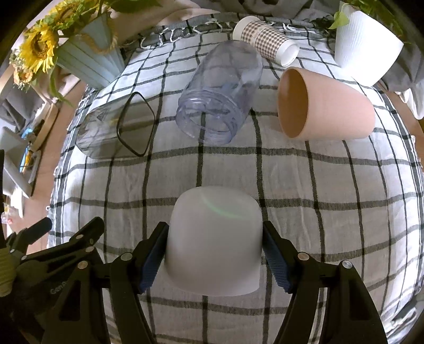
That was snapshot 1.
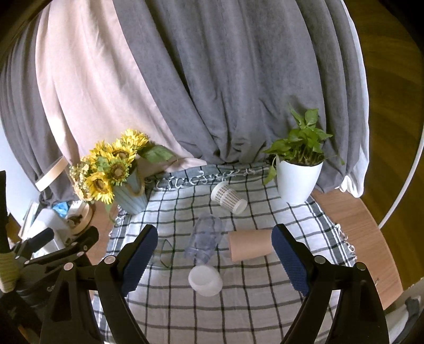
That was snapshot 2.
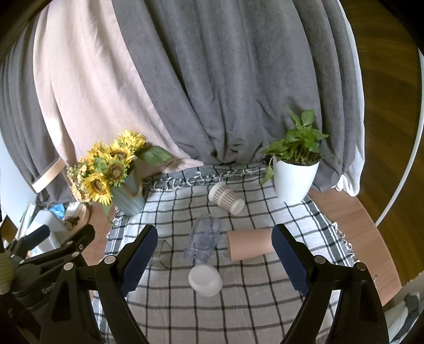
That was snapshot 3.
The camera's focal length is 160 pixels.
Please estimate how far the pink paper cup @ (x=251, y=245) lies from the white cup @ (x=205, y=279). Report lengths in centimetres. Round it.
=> 12 centimetres
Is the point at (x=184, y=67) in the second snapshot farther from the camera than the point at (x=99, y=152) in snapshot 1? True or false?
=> True
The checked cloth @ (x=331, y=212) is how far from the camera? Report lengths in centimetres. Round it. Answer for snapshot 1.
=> 13 centimetres
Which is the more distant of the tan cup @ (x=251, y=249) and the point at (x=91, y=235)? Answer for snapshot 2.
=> The tan cup @ (x=251, y=249)
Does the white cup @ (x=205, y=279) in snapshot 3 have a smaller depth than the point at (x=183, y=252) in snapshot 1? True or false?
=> False
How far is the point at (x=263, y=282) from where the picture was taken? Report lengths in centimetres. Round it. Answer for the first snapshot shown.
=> 12 centimetres
